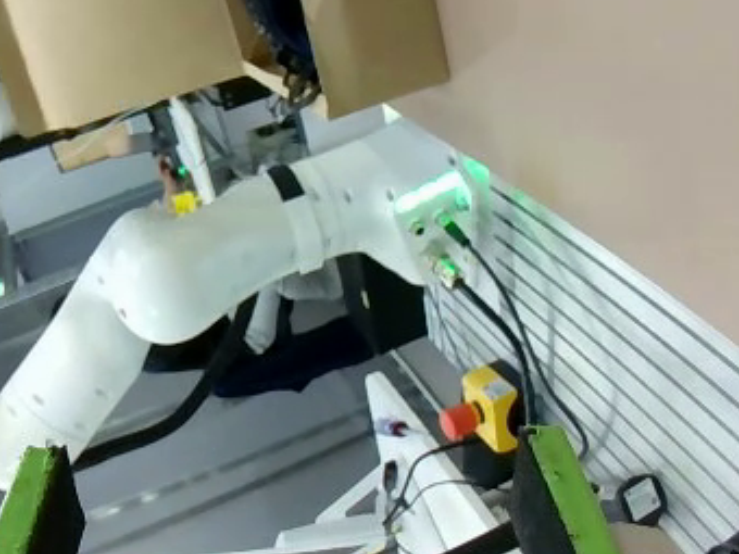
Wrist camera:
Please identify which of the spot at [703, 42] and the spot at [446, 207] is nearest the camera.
spot at [703, 42]
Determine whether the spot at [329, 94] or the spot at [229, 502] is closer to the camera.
spot at [329, 94]
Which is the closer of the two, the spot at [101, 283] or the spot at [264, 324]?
spot at [101, 283]
